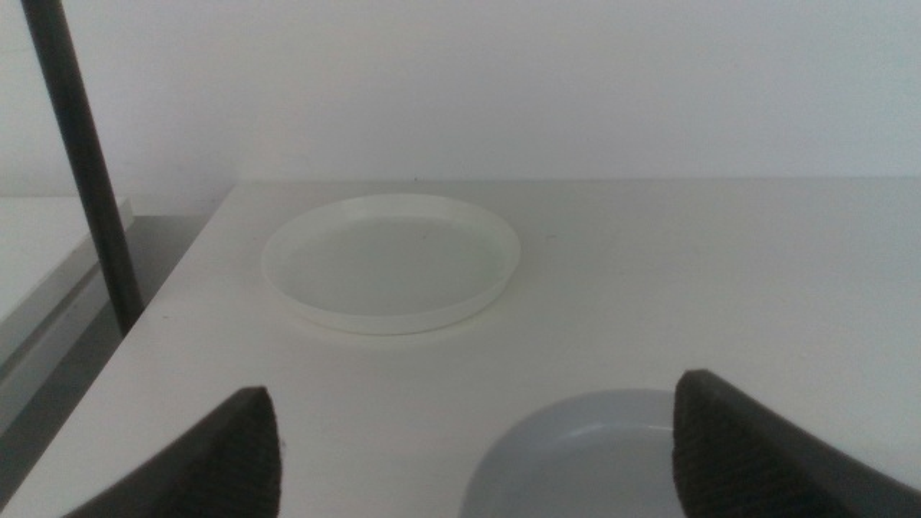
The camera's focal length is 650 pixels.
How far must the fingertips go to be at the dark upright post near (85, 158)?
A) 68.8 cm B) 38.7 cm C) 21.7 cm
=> B)
